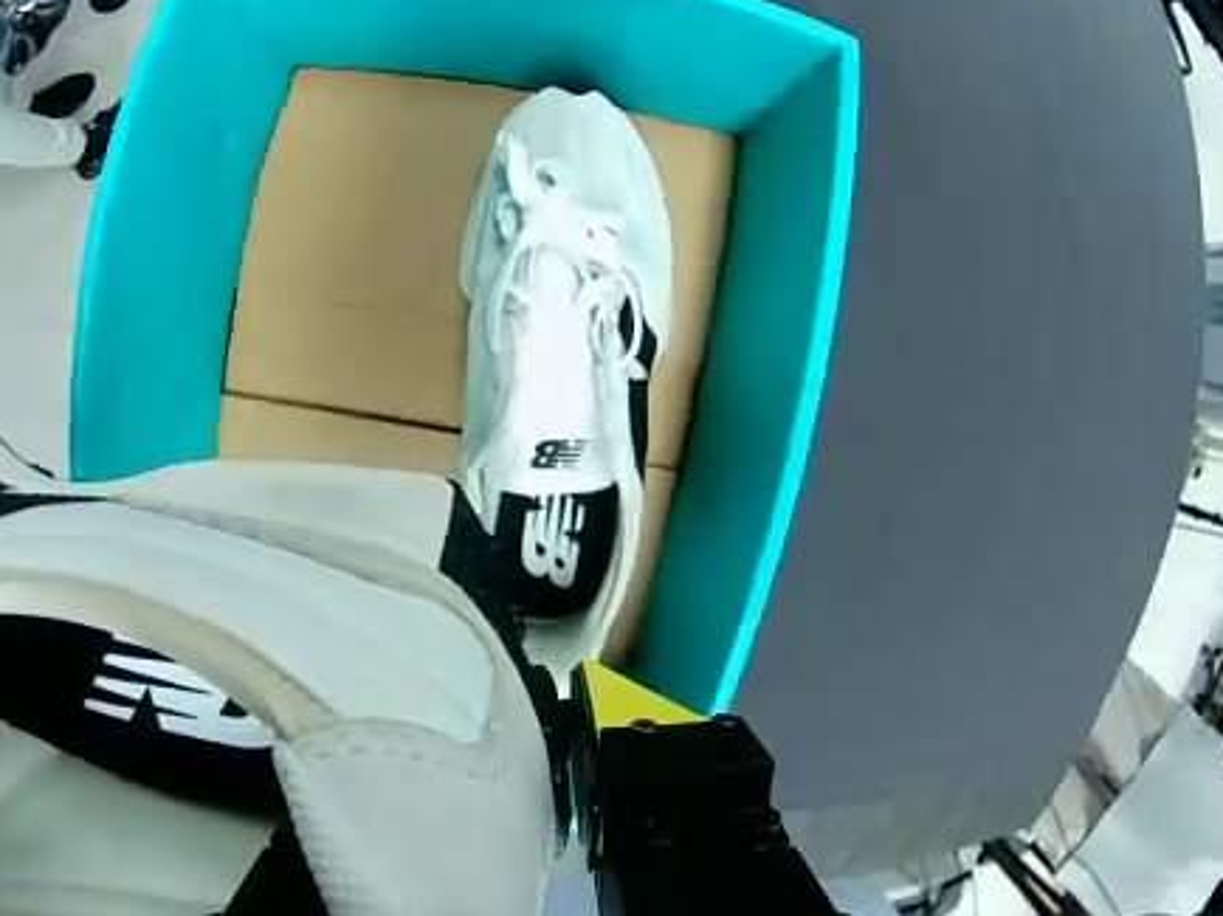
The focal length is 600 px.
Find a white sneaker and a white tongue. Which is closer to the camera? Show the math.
White sneaker: pixel (294, 590), depth ≈ 8.1 cm
White tongue: pixel (556, 449), depth ≈ 23.7 cm
Comparison: 8.1 < 23.7
Answer: white sneaker
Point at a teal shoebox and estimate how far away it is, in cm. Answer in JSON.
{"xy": [519, 15], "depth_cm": 22.3}
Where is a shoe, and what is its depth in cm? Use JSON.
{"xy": [570, 238], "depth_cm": 23.6}
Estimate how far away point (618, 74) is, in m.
0.268
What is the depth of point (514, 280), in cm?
23.5
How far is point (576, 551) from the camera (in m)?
0.302
